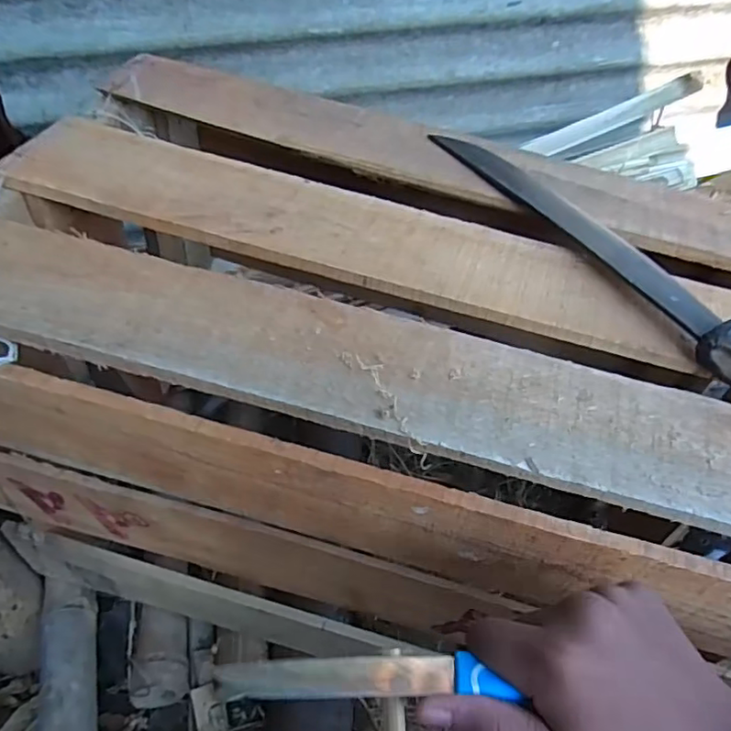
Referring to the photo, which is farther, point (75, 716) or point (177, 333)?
point (75, 716)

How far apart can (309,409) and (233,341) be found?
0.064 metres

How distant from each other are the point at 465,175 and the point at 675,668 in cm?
37.3

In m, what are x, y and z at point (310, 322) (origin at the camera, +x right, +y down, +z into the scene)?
(-0.029, -0.021, 0.349)

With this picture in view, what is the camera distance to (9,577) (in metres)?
0.534

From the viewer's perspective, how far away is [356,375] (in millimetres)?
318

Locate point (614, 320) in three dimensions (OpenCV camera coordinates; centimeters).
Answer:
(16.4, -2.6, 37.7)

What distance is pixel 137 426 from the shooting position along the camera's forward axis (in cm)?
33.2

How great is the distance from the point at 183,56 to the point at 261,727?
0.836 meters

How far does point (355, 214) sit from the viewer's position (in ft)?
1.418

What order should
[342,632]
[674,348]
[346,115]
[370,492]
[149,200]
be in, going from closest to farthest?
[370,492] < [674,348] < [149,200] < [342,632] < [346,115]

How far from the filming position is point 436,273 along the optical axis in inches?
15.62

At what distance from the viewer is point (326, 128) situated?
1.652 feet

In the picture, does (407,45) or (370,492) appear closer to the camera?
(370,492)

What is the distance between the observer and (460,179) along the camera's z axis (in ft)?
1.541

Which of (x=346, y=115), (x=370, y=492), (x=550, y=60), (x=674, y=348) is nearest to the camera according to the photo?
(x=370, y=492)

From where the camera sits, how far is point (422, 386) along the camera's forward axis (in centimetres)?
31.6

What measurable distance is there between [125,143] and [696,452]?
1.418ft

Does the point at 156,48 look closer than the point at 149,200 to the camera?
No

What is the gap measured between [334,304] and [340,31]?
66.5 centimetres

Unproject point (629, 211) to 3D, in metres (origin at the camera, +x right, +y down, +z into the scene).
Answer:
(0.206, -0.113, 0.457)

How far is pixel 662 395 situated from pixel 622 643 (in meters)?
0.167

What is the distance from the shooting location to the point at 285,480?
32.6 centimetres
